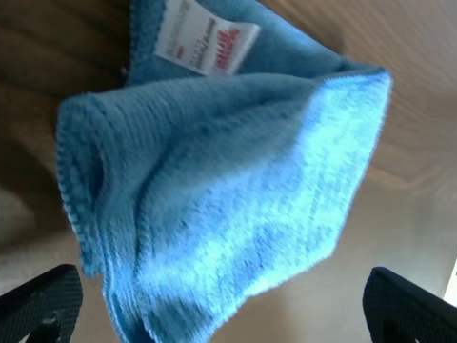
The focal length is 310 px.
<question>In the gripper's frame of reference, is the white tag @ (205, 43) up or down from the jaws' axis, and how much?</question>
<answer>6.5 cm up</answer>
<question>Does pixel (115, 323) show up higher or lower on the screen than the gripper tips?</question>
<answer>lower</answer>
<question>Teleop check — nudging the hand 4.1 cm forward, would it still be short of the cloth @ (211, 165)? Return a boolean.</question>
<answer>false</answer>
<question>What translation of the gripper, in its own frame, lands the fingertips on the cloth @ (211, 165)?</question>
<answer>0.2 cm left / 2.8 cm up / 2.6 cm forward</answer>
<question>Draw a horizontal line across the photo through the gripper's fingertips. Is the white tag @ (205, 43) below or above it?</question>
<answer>above</answer>
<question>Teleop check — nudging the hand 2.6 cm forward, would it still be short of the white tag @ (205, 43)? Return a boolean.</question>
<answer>true</answer>
